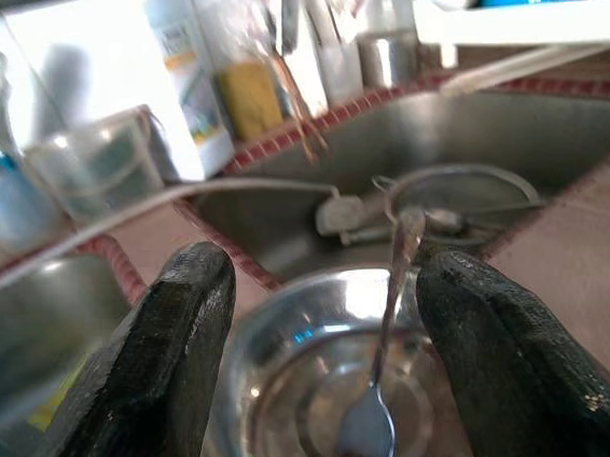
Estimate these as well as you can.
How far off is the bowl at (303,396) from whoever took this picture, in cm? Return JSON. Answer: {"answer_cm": 21.1}
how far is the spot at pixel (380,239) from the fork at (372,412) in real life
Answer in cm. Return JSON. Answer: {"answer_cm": 40.1}
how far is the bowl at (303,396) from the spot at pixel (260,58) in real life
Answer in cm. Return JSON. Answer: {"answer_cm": 41.8}
